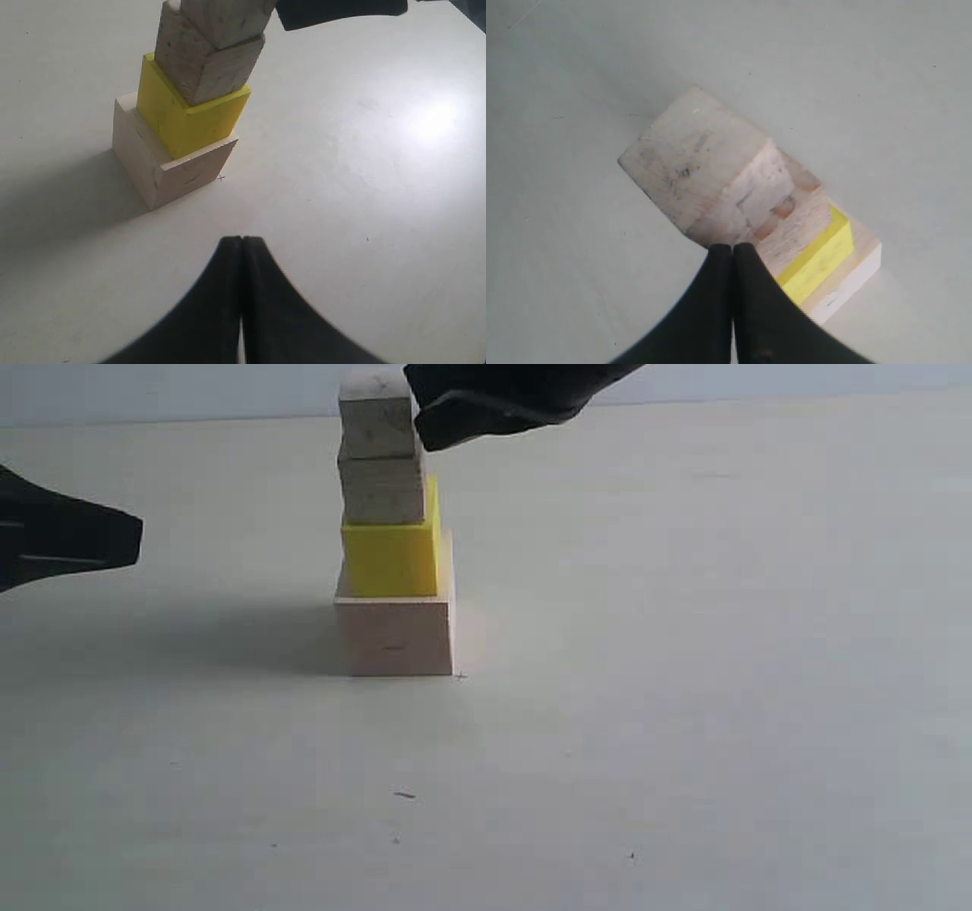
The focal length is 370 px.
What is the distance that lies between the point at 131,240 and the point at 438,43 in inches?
25.97

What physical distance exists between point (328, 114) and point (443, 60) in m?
0.320

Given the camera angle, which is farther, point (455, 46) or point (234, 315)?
point (455, 46)

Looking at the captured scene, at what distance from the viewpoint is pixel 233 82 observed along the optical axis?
0.266 m

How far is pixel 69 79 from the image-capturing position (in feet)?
1.353

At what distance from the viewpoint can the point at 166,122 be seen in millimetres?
283

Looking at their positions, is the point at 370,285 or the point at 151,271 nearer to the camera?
the point at 151,271

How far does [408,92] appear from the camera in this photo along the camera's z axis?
1.946 ft

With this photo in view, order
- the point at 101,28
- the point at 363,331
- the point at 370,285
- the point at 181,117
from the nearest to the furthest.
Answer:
the point at 181,117 → the point at 363,331 → the point at 370,285 → the point at 101,28

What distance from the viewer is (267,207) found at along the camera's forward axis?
40.3 centimetres

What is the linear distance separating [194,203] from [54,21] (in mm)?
282

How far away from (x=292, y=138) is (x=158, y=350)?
1.377 ft

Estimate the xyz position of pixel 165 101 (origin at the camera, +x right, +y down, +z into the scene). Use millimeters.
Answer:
(-55, -46, 270)

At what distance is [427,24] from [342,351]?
2.646 ft

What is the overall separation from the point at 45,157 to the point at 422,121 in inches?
19.92

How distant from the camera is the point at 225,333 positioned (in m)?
0.067

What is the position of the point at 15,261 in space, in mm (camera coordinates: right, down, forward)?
(-183, 78, 305)

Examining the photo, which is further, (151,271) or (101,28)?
(101,28)

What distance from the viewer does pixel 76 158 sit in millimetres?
367

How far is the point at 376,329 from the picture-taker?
1.215 feet

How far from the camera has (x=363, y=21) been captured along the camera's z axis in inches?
26.09

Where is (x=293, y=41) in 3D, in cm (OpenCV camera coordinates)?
(7.9, -18.9, 57.1)

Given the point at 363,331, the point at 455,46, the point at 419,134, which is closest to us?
the point at 363,331
